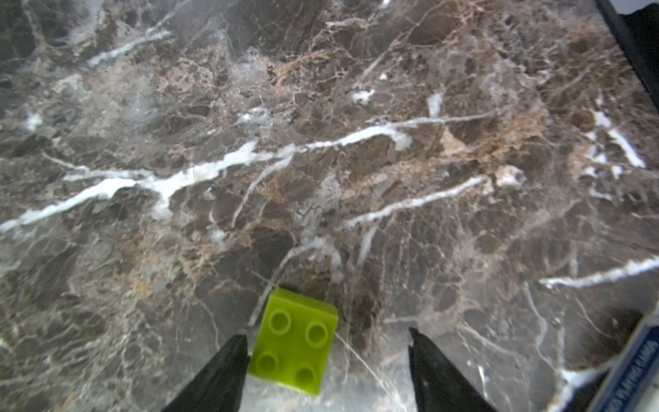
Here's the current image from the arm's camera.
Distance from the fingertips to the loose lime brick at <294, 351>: 0.015 m.
